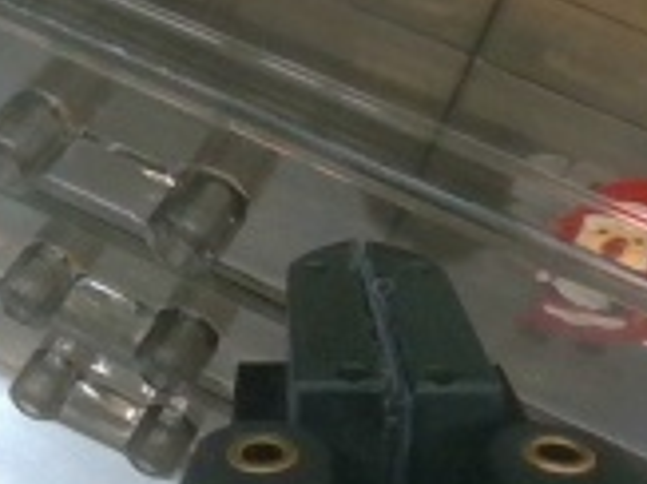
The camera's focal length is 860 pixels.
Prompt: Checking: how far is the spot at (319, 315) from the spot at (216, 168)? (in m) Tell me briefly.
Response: approx 0.029 m

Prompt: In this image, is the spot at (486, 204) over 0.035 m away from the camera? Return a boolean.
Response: true

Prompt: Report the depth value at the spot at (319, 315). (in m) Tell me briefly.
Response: Roughly 0.090 m from the viewpoint.

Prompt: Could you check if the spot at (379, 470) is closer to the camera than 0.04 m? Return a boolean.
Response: false

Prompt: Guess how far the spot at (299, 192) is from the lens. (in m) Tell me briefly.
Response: 0.091 m, roughly.

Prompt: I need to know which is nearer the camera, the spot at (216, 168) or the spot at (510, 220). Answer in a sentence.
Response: It looks like the spot at (510, 220) is nearer.

